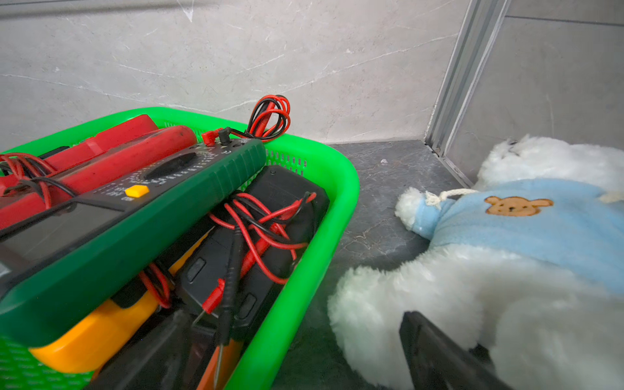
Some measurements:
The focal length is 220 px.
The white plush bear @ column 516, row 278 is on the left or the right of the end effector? Right for the white plush bear @ column 516, row 278.
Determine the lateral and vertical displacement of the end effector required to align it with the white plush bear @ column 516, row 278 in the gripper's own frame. It's 14.3 cm to the right and 2.3 cm down.
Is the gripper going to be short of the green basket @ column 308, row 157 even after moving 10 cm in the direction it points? yes
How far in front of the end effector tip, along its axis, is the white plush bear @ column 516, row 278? Looks like 4.6 cm.
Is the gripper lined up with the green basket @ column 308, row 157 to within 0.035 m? yes
